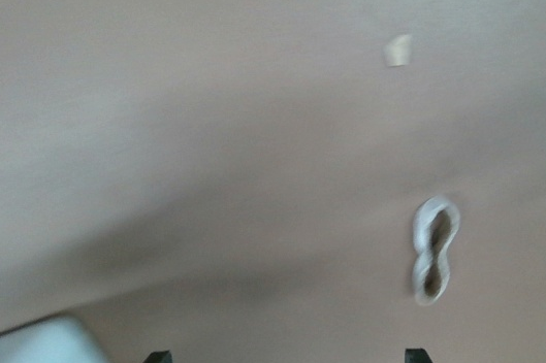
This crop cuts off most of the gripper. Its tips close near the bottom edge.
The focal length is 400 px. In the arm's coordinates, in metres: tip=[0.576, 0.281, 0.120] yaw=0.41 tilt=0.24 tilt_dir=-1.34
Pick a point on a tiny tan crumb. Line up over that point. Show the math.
Tiny tan crumb: pixel (398, 51)
Going straight down, the gripper lands at: (306, 238)
Offset right in the image ≈ 0.057 m
Offset up in the image ≈ 0.120 m
Image right, in the arm's axes = (cos(yaw), sin(yaw)) = (cos(0.41), sin(0.41)) = (0.917, 0.399)
Image up, in the arm's axes = (-sin(yaw), cos(yaw)) = (-0.399, 0.917)
Move = offset right · image right + offset up · image up = 0.057 · (0.917, 0.399) + 0.120 · (-0.399, 0.917) = (0.004, 0.133) m
New position = tip + move = (0.576, 0.281) + (0.004, 0.133) = (0.580, 0.414) m
Distance to move = √(0.004² + 0.133²) = 0.133 m
Lined up before moving (within 0.02 m)? 0.133 ≥ 0.02, so no
